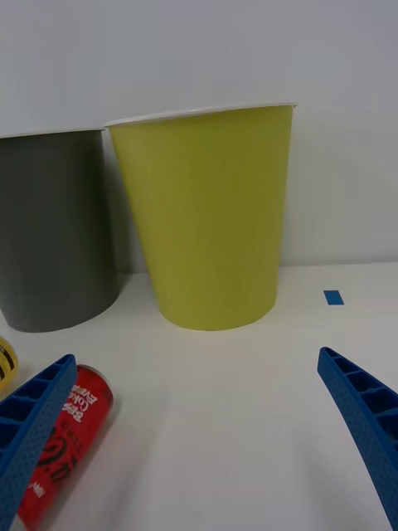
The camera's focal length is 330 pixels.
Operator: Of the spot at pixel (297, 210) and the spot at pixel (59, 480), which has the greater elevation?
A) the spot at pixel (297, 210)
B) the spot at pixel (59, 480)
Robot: A
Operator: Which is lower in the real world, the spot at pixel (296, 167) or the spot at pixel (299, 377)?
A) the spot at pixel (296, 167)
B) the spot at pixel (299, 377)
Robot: B
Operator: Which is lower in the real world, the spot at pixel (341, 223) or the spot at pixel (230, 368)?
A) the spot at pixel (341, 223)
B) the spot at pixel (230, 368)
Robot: B
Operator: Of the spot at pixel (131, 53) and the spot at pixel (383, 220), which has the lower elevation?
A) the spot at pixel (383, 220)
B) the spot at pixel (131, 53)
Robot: A
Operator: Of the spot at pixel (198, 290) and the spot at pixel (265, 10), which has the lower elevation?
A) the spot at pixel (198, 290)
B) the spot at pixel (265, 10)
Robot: A
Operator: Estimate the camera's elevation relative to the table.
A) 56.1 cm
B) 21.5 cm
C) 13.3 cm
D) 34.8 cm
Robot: B
